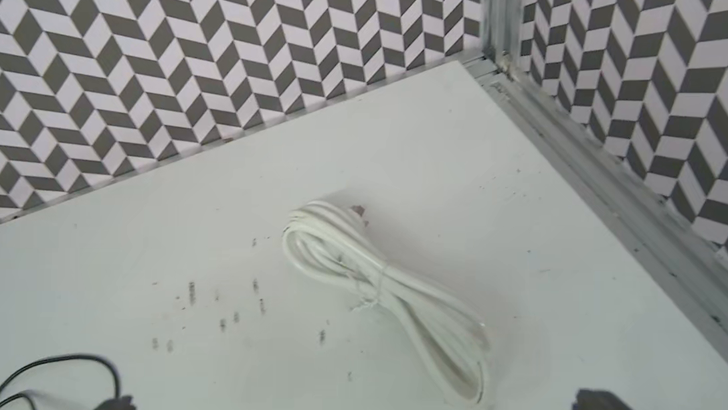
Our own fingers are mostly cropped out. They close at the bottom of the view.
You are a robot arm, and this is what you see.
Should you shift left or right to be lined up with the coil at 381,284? Right
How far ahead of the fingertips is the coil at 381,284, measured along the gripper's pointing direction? Roughly 16.6 centimeters
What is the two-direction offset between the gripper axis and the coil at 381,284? Right: 4.4 centimeters / down: 12.0 centimeters
